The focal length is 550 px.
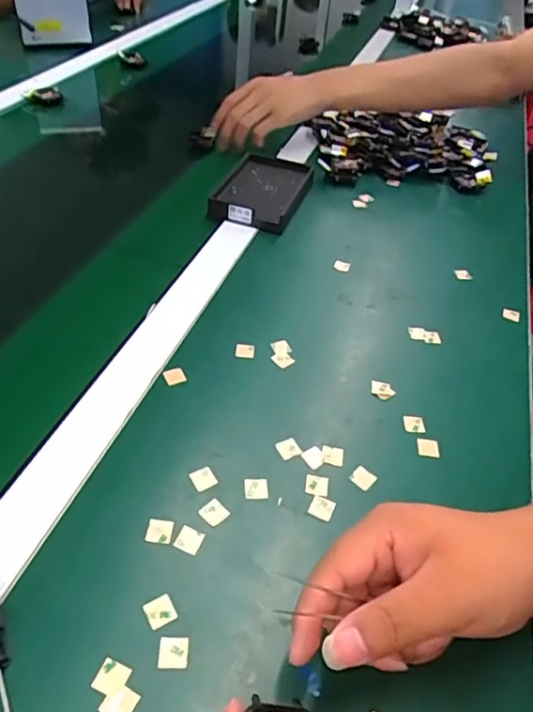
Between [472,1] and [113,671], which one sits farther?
[472,1]

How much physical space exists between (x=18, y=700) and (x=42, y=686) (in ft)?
0.040

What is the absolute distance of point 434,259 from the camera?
60.7 centimetres

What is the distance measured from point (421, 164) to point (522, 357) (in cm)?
34.9

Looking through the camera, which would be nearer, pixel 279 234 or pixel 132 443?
pixel 132 443

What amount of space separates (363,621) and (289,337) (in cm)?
27.6

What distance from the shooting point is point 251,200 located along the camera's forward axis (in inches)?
24.71

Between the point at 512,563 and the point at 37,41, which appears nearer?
the point at 512,563

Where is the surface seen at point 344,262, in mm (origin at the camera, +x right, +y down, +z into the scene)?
(83, -99, 582)

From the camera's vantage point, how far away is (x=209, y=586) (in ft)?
1.079

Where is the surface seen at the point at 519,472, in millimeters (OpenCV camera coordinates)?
(184, 85, 400)

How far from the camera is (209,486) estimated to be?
37.7cm

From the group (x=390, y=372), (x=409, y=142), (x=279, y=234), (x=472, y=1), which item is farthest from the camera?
(x=472, y=1)

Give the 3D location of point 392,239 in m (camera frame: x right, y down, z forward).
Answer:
(0.144, -0.133, 0.625)

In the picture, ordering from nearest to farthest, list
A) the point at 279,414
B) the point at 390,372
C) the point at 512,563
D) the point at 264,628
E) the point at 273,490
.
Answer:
the point at 512,563, the point at 264,628, the point at 273,490, the point at 279,414, the point at 390,372

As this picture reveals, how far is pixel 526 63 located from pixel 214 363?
2.030ft

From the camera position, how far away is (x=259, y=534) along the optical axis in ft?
1.172

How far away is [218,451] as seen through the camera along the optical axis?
399 mm

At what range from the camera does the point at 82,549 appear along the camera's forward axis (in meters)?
0.334

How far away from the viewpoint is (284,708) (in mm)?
255

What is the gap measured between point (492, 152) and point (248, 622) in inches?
29.41

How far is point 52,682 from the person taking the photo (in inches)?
11.19

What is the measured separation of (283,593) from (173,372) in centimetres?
19.6
